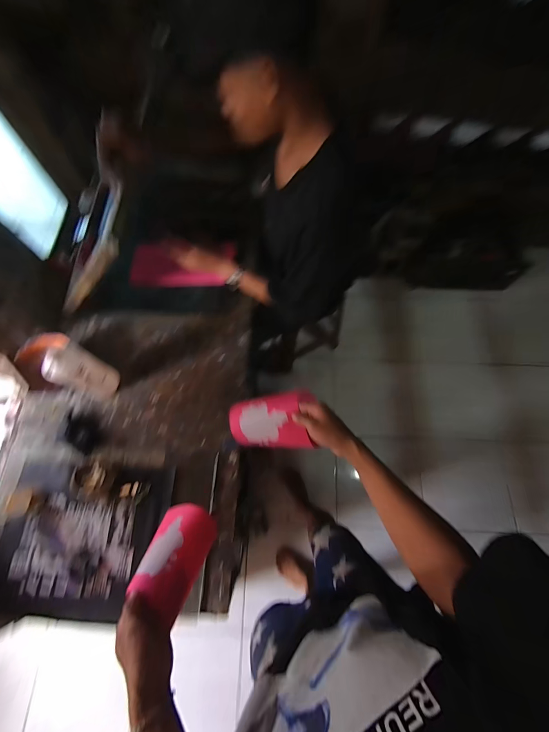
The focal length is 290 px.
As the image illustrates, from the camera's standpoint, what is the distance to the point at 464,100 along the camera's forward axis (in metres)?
0.916

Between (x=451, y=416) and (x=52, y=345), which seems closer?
(x=52, y=345)

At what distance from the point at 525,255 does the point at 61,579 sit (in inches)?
84.38

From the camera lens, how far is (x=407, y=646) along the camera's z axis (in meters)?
0.246

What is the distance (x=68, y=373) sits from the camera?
710 mm

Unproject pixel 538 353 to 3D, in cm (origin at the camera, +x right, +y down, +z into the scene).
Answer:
(123.8, -5.6, 137.4)

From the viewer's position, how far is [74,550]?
725 millimetres

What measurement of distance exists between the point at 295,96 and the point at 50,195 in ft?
3.478

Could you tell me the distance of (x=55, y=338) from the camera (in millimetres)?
849

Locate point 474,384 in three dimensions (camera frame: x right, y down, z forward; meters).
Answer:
(1.089, 0.104, 1.600)

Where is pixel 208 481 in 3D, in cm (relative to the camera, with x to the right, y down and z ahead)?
(-17.9, 31.4, 79.5)

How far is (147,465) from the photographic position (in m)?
0.796

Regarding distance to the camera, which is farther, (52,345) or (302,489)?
(302,489)

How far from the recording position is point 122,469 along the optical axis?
78.9 centimetres

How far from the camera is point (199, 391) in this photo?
877 mm

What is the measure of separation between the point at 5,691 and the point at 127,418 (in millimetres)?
1229

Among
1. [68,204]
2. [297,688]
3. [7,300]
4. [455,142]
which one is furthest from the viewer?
[68,204]

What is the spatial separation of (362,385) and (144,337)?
151.7cm

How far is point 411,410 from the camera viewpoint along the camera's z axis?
181.4 centimetres

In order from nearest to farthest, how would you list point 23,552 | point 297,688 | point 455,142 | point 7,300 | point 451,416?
point 297,688 → point 23,552 → point 7,300 → point 455,142 → point 451,416

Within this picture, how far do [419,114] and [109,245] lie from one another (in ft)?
3.459

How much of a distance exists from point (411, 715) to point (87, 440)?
2.892 ft

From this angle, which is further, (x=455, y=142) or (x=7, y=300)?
(x=455, y=142)
